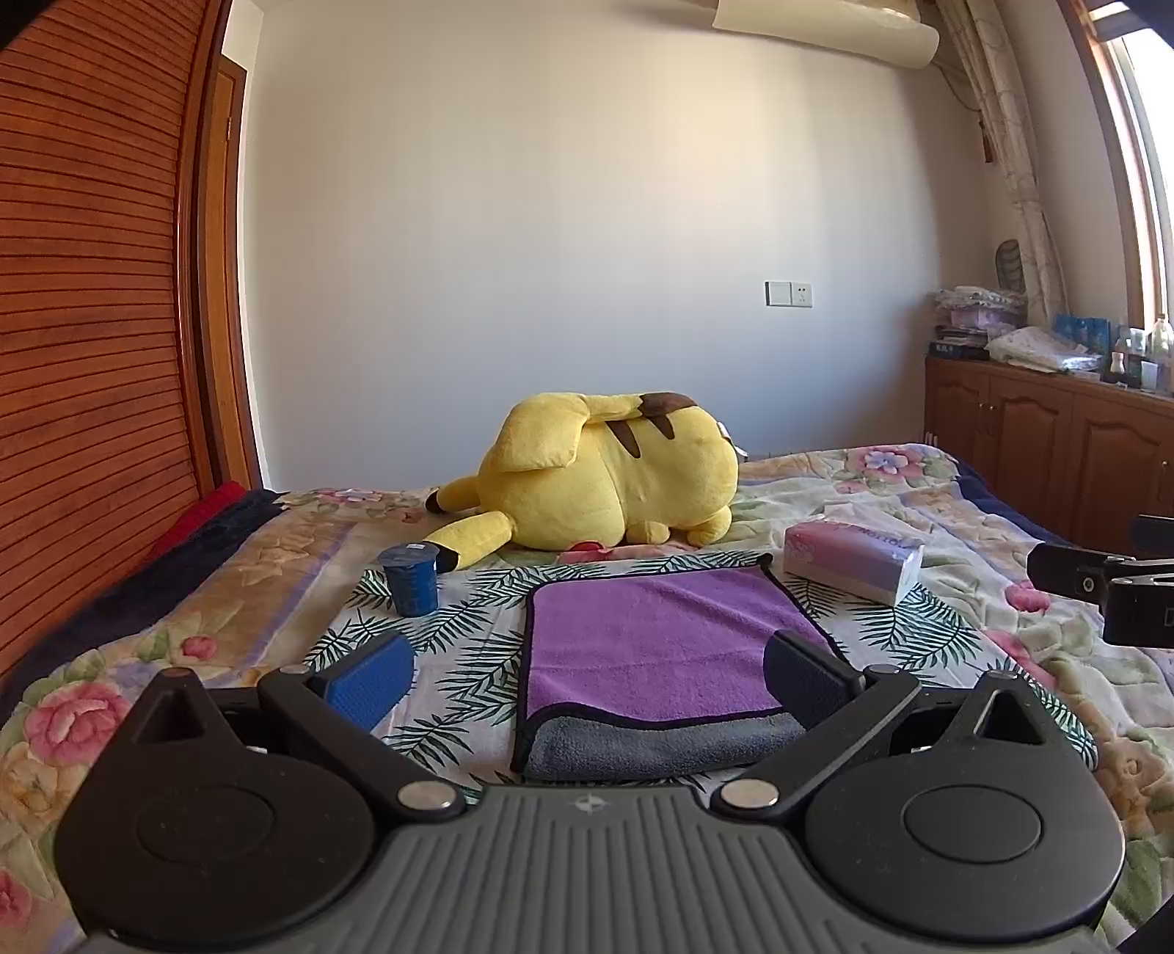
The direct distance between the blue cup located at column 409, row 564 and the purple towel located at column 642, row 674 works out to twenty-seven centimetres.
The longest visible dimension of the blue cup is eight centimetres.
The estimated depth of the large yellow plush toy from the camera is seventy-five centimetres.
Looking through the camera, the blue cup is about fifty-five centimetres away.
